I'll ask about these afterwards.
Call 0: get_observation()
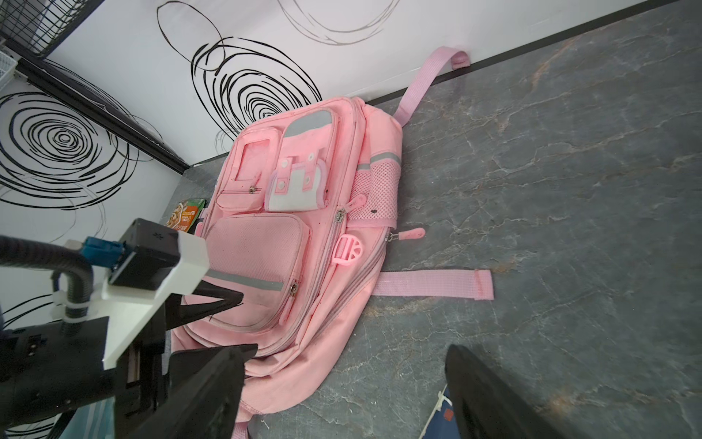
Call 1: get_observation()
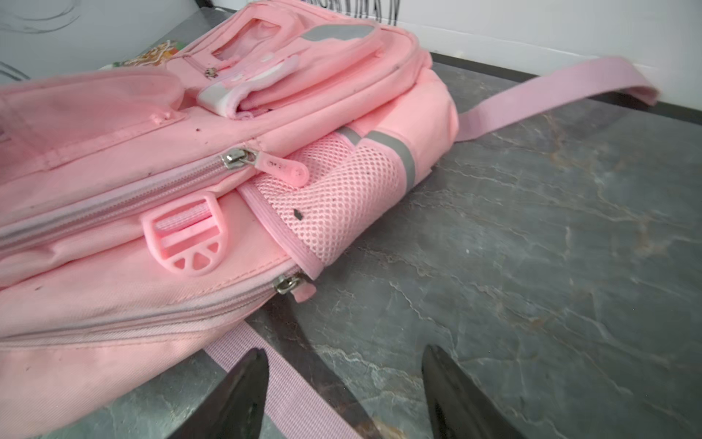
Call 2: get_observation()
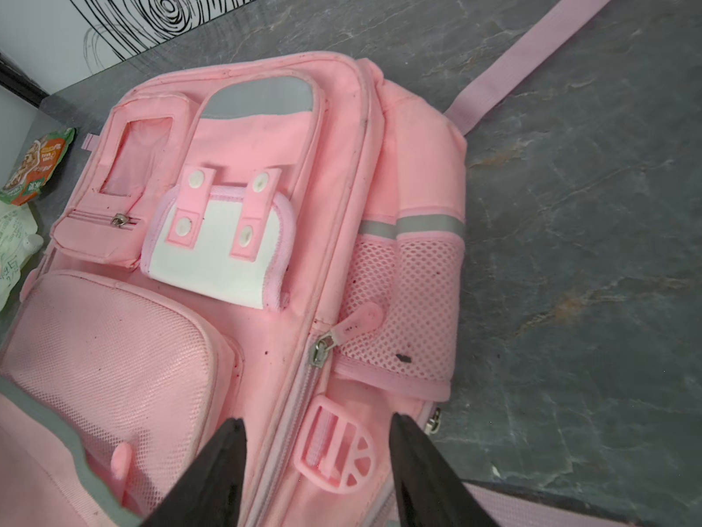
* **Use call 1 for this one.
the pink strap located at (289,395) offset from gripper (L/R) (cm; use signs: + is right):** -3.2
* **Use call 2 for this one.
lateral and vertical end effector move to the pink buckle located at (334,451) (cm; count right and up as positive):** [1.0, -5.3]
